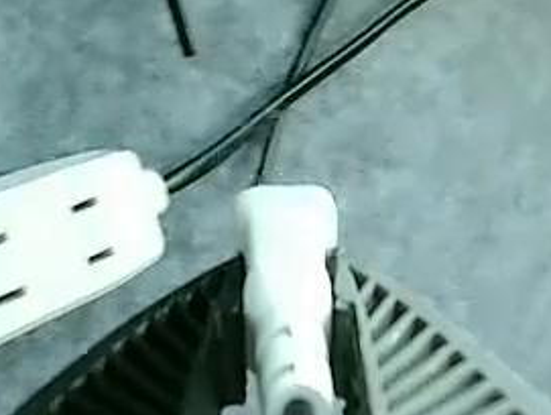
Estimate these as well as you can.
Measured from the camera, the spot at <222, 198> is 25.1cm away.
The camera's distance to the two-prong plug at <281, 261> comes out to 12.2cm.
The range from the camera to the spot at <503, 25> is 33.0cm.
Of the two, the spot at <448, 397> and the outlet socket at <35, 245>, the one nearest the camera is the spot at <448, 397>.
